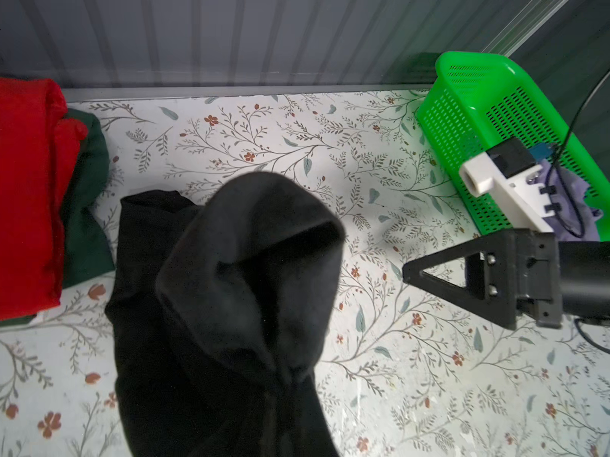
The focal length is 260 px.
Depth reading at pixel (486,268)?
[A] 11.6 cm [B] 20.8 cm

[B] 20.8 cm

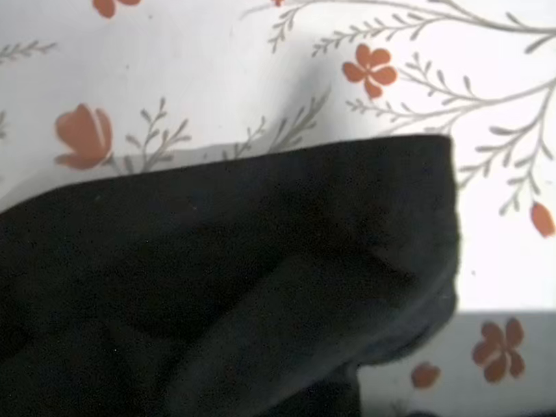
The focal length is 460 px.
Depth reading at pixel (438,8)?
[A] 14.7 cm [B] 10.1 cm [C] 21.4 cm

[A] 14.7 cm

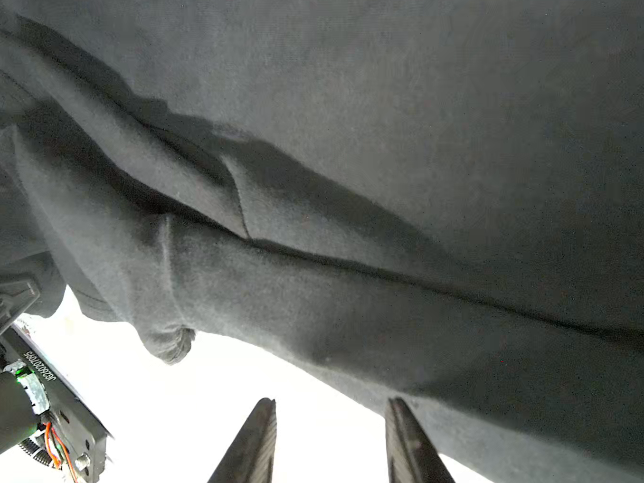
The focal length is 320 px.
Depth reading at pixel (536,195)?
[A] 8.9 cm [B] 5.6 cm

[A] 8.9 cm

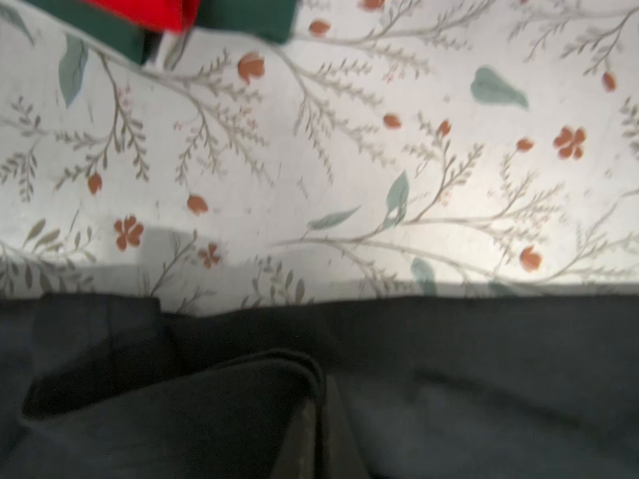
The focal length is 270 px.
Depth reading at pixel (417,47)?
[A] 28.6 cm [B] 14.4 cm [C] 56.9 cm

[B] 14.4 cm

